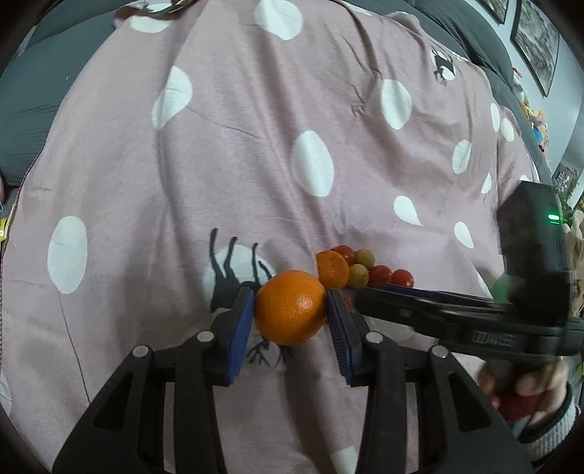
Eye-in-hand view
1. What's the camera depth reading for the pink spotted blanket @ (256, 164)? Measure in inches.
Approximately 7.4 in
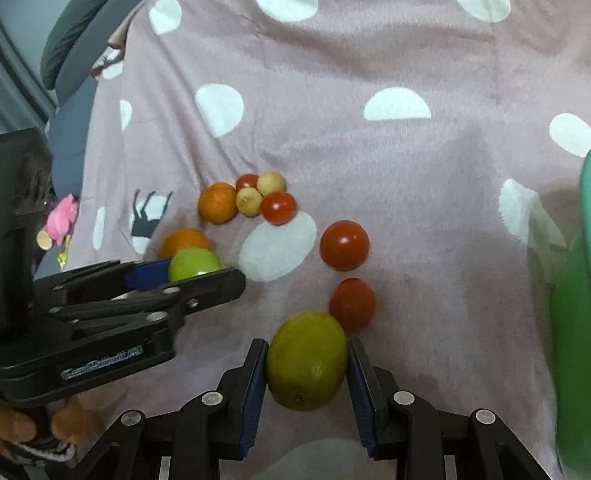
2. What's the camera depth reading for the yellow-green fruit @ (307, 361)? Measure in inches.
Approximately 3.8 in
